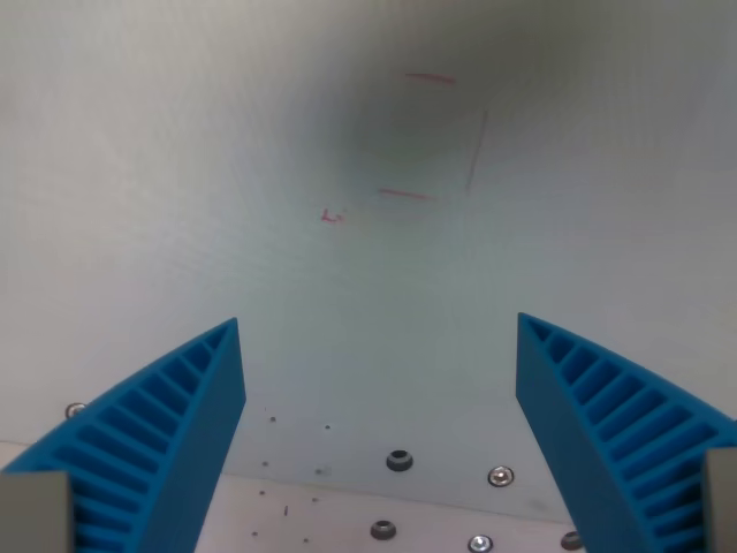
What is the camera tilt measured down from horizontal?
66°
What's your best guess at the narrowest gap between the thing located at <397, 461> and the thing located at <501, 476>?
52 millimeters
